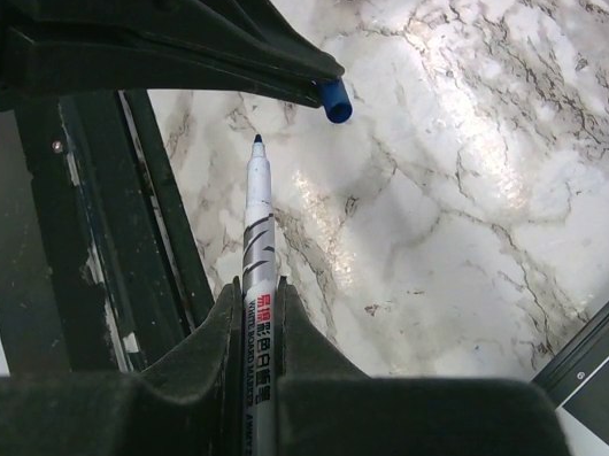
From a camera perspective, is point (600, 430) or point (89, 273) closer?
point (600, 430)

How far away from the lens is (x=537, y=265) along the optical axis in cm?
25.3

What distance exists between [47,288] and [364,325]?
0.984ft

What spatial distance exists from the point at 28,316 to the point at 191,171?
8.66 inches

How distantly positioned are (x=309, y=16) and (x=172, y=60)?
0.659 feet

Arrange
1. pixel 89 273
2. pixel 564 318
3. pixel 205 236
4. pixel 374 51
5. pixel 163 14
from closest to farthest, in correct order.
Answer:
pixel 163 14 < pixel 564 318 < pixel 374 51 < pixel 205 236 < pixel 89 273

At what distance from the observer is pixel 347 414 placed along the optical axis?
0.04 metres

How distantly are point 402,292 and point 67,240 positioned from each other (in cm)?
30.5

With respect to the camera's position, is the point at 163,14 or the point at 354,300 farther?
the point at 354,300

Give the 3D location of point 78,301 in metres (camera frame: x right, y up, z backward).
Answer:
(-0.199, -0.065, -0.386)

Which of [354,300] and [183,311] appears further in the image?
[183,311]

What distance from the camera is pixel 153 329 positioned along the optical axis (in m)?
0.35

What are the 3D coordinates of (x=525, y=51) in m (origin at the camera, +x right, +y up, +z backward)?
(0.130, 0.104, -0.271)

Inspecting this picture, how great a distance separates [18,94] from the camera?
147 mm

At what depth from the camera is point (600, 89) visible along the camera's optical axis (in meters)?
0.25

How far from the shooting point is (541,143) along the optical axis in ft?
0.85

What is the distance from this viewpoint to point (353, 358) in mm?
286

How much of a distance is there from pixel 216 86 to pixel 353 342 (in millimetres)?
182

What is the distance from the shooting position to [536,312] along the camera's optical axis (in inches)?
9.84

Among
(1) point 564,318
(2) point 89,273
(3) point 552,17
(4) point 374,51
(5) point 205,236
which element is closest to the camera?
(1) point 564,318

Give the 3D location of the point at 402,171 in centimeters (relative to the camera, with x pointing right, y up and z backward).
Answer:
(6.2, 3.6, -29.0)

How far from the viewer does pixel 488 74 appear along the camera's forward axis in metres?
0.28

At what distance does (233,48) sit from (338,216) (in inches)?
6.15
